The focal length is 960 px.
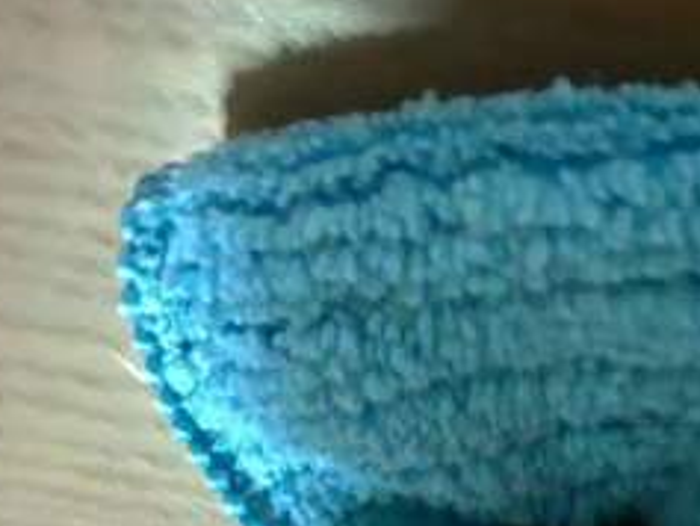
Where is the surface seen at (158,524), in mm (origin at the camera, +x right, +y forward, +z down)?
(-19, 111, 28)

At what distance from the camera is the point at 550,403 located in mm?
80

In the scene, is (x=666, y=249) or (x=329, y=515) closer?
(x=666, y=249)

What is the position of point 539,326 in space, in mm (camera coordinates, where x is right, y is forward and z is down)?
(15, 77, 5)

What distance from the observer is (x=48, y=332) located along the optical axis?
10.1cm

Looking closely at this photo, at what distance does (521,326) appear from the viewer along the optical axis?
0.077 metres

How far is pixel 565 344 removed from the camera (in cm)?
7.7

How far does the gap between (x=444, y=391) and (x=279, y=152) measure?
24 millimetres

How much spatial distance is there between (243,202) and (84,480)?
0.045 meters

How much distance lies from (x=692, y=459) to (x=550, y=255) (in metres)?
0.023

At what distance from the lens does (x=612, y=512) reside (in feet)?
0.279

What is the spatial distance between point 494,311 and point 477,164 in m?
0.012

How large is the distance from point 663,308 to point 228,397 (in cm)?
3.8

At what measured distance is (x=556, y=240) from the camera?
7.3 cm

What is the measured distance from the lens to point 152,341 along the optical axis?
89mm

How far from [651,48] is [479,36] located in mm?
13

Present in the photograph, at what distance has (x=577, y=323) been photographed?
76 mm

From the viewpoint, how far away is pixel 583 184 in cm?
7.1

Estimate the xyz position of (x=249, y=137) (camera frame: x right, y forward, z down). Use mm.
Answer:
(-8, 83, -10)
